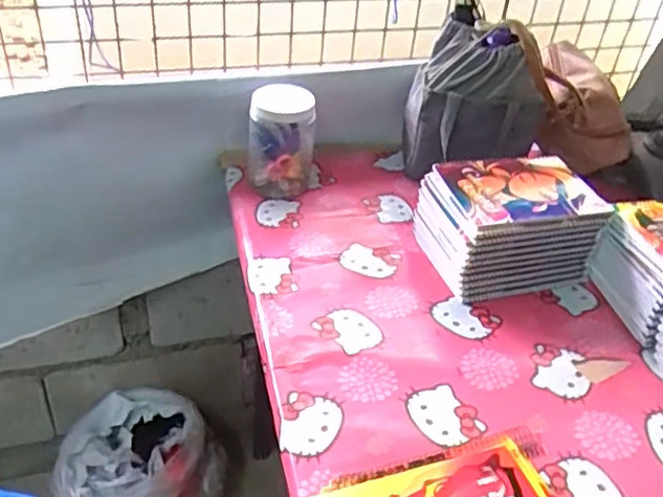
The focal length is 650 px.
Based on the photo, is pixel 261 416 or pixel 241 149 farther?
pixel 261 416

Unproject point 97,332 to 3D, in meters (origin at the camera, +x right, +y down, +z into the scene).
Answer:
(-0.435, 0.156, 1.202)

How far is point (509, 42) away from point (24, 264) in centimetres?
85.4

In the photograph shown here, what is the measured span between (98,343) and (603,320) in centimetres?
87.2

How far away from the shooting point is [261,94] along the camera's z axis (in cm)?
100.0

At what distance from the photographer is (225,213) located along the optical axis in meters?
1.21

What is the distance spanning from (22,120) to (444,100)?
0.64 metres

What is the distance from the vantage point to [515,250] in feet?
2.88

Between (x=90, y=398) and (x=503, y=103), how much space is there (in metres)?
0.96

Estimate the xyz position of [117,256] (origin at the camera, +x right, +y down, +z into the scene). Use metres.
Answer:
(-0.376, 0.015, 1.133)

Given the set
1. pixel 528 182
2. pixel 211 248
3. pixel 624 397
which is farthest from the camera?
pixel 211 248

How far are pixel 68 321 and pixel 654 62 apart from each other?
1.19 m

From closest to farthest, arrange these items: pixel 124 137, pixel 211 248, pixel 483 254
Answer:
pixel 483 254 < pixel 124 137 < pixel 211 248

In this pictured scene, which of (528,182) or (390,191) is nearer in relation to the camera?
(528,182)

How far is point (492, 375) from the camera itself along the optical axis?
2.572 ft

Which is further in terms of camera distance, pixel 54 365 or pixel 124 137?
pixel 54 365

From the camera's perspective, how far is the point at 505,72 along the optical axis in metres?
1.02

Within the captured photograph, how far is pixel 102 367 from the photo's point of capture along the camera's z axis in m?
1.26

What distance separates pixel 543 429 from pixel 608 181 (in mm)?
605

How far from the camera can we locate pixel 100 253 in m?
1.11

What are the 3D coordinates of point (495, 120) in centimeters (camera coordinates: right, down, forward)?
(25.6, -20.0, 103.0)

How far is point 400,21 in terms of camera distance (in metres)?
1.11

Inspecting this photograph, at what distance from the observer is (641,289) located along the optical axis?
2.786ft
